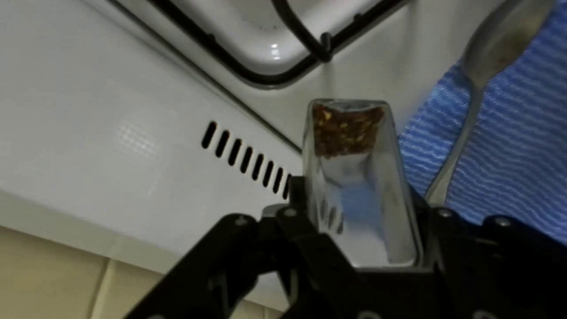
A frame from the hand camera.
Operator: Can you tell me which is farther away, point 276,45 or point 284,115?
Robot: point 284,115
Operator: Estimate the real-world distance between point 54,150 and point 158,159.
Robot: approx. 4.6 centimeters
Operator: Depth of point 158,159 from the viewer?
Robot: approx. 17.6 centimeters
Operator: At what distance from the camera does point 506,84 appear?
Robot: approx. 20.3 centimeters
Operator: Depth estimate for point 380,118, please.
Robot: approx. 16.3 centimeters
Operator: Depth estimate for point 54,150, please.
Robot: approx. 14.3 centimeters
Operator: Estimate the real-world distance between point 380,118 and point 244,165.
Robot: approx. 9.7 centimeters
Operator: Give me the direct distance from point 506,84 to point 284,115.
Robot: approx. 14.4 centimeters
